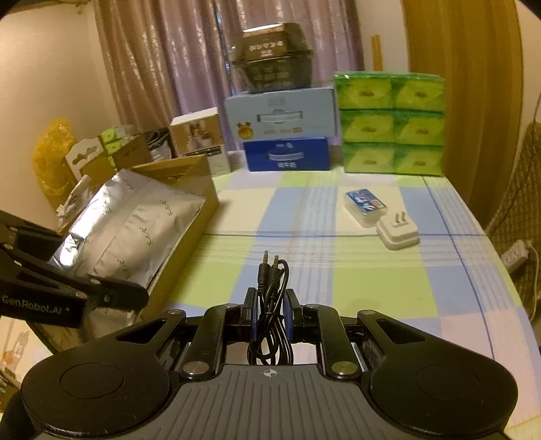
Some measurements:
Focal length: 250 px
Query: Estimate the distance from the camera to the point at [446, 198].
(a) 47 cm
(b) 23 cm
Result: a
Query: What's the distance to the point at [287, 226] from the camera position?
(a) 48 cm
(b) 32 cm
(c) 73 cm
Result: a
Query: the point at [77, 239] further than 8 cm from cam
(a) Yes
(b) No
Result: a
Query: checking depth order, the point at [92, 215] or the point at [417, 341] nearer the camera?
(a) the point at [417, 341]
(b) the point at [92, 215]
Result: a
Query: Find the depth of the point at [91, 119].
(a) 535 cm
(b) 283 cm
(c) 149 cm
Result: c
